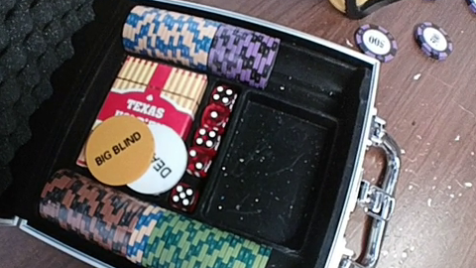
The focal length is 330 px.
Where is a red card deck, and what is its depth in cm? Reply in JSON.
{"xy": [157, 94], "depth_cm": 22.7}
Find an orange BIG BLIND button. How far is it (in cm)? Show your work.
Pixel: (117, 151)
Opposite edges: (119, 115), (119, 186)
Span in pixels = 186 - 115 = 71 px
True span ≈ 4.8 cm
Distance from the camera = focal length · true span / span in pixels = 330 · 4.8 / 71 = 22.3 cm
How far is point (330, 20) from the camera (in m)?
0.260
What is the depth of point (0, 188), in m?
0.189
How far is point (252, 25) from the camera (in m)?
0.229
